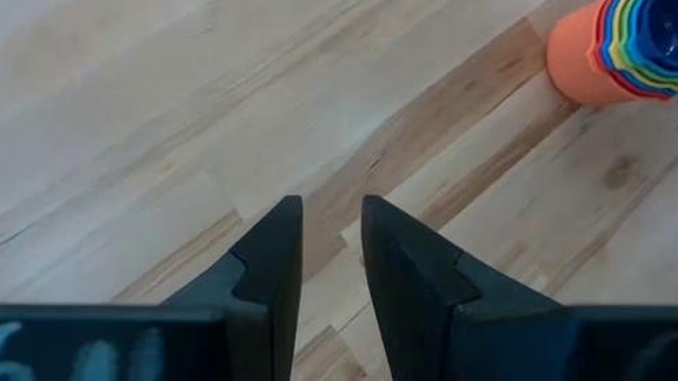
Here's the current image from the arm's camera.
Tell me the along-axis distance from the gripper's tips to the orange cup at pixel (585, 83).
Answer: 22.0 centimetres forward.
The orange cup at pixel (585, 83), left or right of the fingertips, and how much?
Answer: For the orange cup at pixel (585, 83): 20.1 centimetres right.
